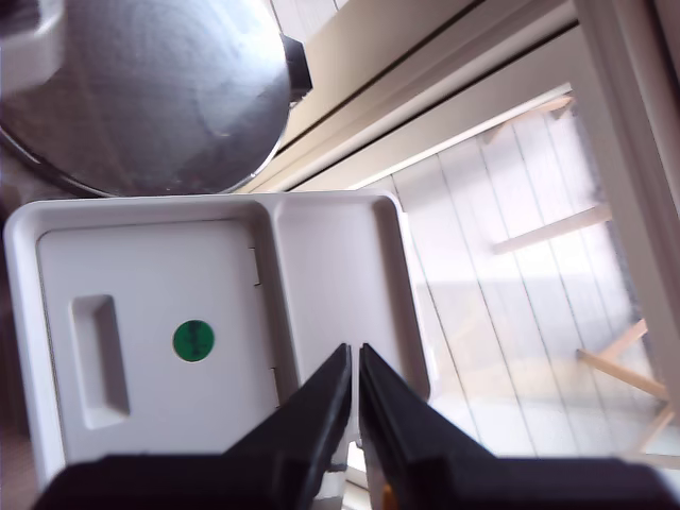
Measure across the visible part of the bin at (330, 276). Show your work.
Real span ≈ 38.0 cm
Edge pixels: (21, 361), (422, 347)
Span in the image = √((422 - 21)² + (361 - 347)²) = 401 px
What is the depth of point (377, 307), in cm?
54.0
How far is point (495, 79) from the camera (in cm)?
52.6
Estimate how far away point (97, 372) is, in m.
0.381
